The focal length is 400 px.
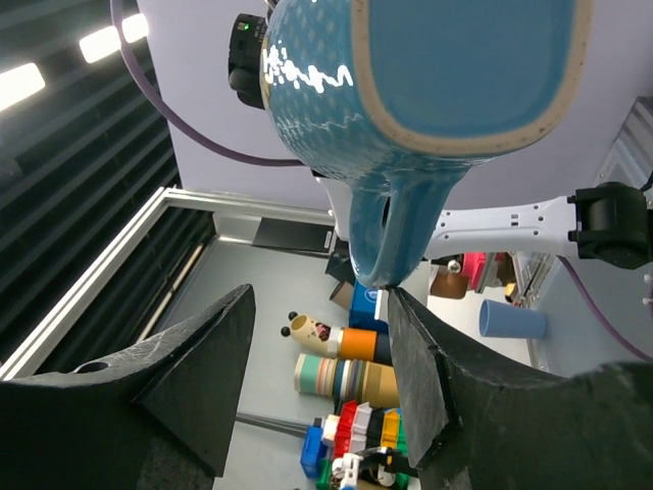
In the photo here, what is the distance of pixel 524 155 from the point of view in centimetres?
74.8

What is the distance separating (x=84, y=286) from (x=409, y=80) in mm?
863

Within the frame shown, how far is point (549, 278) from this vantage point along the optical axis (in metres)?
0.91

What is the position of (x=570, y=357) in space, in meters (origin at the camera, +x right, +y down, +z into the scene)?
(0.451, 0.219, 0.759)

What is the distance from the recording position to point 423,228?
0.11 m

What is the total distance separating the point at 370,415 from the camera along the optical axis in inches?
91.76

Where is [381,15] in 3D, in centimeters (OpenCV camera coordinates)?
(0.9, -4.2, 7.3)

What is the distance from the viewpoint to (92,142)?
8.937ft

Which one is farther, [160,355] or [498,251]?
[498,251]

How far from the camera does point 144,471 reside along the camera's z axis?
0.07 meters

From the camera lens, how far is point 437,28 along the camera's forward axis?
2.96 inches

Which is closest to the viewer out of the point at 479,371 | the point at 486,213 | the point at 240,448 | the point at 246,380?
the point at 479,371

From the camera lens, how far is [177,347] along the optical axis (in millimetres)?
86

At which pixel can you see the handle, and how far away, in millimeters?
(391, 230), 117 millimeters

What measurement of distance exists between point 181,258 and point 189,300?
1.622 feet

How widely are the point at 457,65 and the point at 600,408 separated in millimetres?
65

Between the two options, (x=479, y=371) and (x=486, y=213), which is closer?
(x=479, y=371)

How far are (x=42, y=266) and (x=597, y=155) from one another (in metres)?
2.96
